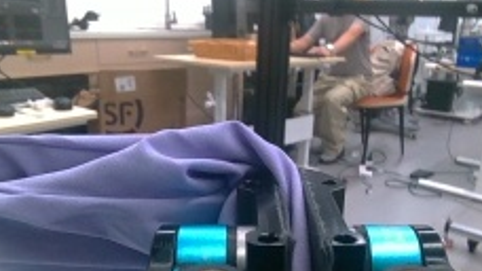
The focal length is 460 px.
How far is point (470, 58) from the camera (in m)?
2.392
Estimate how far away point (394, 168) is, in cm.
311.6
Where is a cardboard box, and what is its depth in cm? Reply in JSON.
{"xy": [140, 104], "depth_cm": 257.3}
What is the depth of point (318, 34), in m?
3.060
